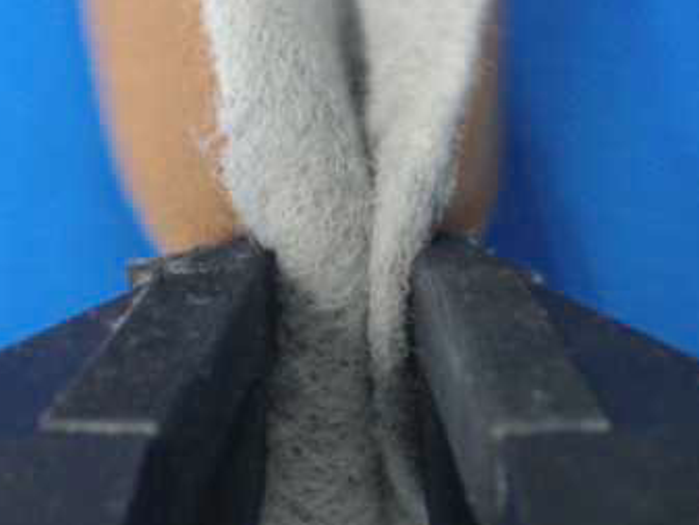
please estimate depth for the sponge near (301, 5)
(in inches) approx. 5.8in
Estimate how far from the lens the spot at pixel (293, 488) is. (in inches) approx. 6.1in
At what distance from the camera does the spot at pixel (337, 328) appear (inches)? approx. 5.7in
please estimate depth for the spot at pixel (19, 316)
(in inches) approx. 6.3in
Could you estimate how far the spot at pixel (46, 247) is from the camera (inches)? approx. 6.3in
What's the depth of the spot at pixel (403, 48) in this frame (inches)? approx. 5.9in
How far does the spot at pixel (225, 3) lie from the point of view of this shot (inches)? approx. 5.6in
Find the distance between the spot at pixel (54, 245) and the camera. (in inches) approx. 6.3in
